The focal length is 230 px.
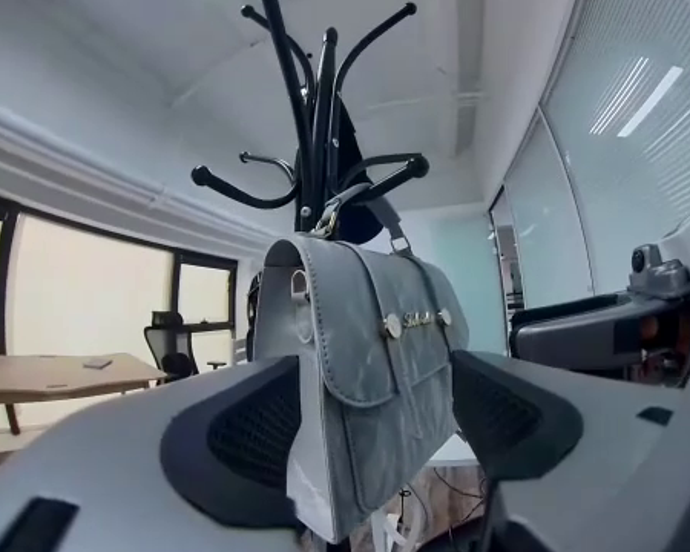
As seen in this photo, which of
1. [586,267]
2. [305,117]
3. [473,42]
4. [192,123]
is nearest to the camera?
[305,117]

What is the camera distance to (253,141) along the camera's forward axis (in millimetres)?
2437

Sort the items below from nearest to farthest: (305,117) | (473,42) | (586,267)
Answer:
(305,117), (586,267), (473,42)

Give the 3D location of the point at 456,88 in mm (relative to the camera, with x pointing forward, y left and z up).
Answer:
(1736, -1102, 1941)

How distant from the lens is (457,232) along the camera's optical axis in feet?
8.872

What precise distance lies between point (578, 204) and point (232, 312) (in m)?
3.541

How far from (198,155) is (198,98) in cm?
57.1

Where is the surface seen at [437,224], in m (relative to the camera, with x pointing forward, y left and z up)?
(2.829, -1.219, 0.668)

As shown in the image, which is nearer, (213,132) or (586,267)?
(586,267)

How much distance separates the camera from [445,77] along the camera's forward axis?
1.637 m

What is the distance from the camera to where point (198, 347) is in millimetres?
2382

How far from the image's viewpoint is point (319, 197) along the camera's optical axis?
0.712ft

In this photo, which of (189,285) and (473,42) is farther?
(189,285)

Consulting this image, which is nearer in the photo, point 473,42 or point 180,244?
point 473,42

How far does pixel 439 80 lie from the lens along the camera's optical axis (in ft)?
5.560

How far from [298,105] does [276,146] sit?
290.3cm

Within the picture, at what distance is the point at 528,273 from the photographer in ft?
5.283

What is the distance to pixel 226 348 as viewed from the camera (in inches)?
108.61

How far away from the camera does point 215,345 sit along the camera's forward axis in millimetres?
2618

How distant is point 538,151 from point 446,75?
1.305m

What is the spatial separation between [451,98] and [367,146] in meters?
1.247

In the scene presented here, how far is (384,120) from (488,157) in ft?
4.274

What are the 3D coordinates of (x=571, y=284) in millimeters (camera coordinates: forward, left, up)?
(991, -1319, -99)
